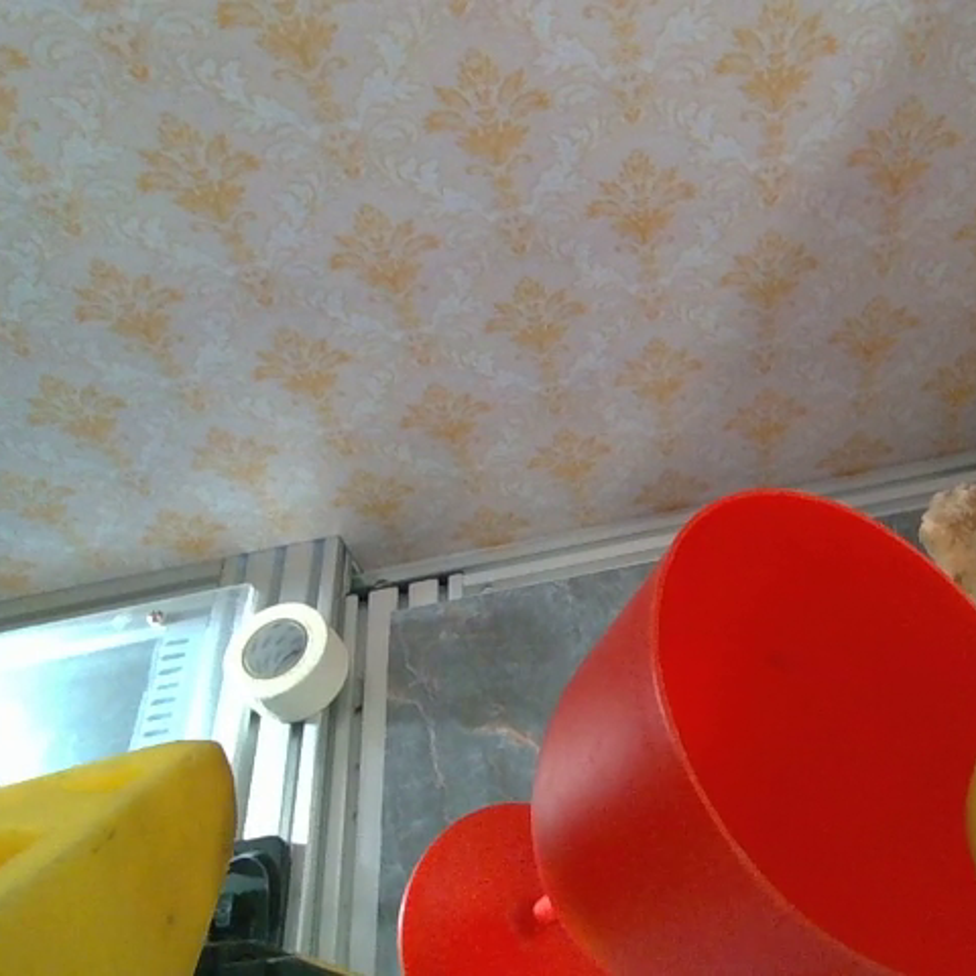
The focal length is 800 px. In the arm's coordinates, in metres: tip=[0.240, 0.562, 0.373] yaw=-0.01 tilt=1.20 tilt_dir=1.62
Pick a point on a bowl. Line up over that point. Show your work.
Bowl: at (796, 755)
Where the gripper would land: (633, 871)
Error right in the image ≈ 0.033 m
Error up in the image ≈ 0.038 m
Image right, in the arm's axes = (cos(yaw), sin(yaw)) = (cos(-0.01), sin(-0.01)) = (1.000, -0.010)
Image up, in the arm's axes = (-sin(yaw), cos(yaw)) = (0.010, 1.000)
Move = error right · image right + error up · image up = 0.033 · (1.000, -0.010) + 0.038 · (0.010, 1.000) = (0.033, 0.038) m
Target = tip + move = (0.240, 0.562) + (0.033, 0.038) = (0.273, 0.600) m
Distance to move = √(0.033² + 0.038²) = 0.050 m
Lined up to begin with (within 0.02 m)? 0.050 ≥ 0.02, so no
